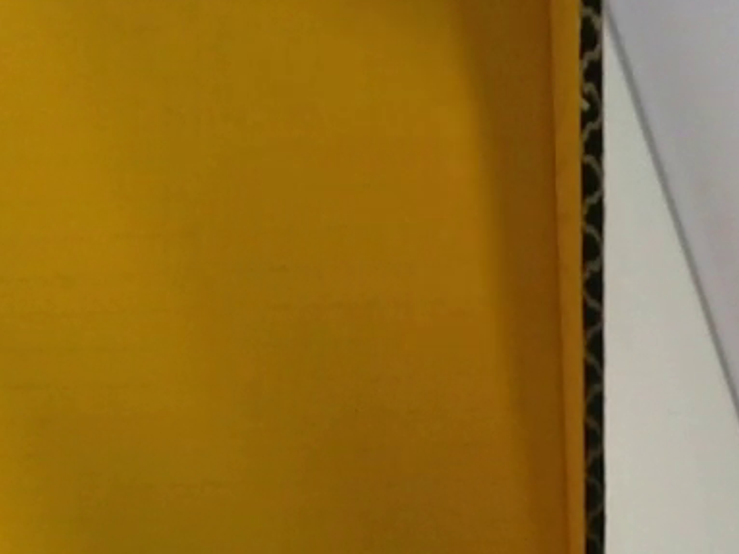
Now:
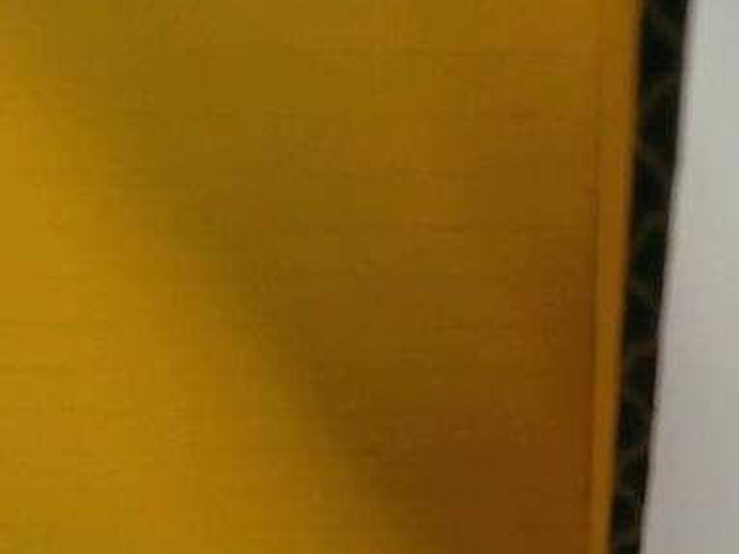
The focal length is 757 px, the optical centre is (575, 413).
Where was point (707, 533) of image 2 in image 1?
out of view
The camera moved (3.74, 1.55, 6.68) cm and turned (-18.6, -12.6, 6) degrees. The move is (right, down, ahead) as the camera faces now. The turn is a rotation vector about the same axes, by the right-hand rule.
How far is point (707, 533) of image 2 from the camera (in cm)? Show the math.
In image 1: out of view, so can't triangulate
Estimated depth ≈ 26.2 cm
